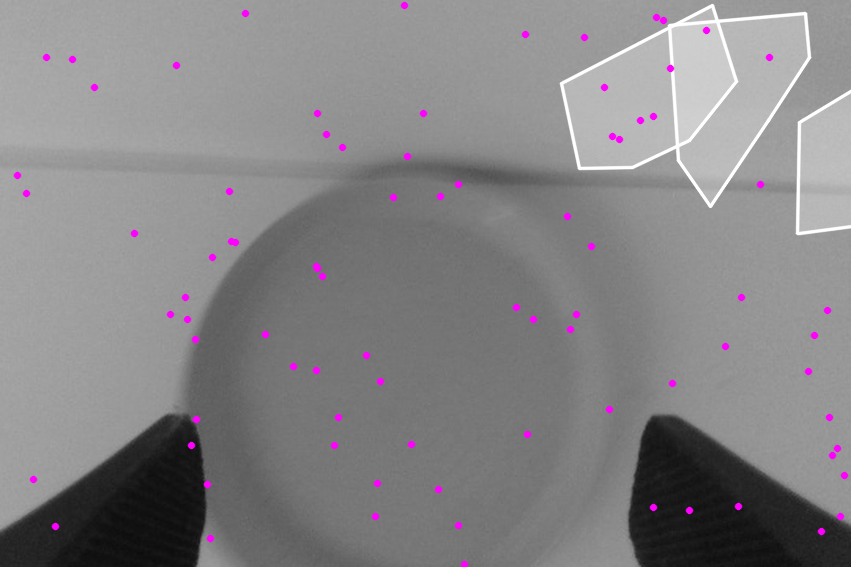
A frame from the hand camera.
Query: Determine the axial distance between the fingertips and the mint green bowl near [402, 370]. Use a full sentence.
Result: The remaining forward travel before the fingers are even with the mint green bowl near [402, 370] is 179 millimetres.
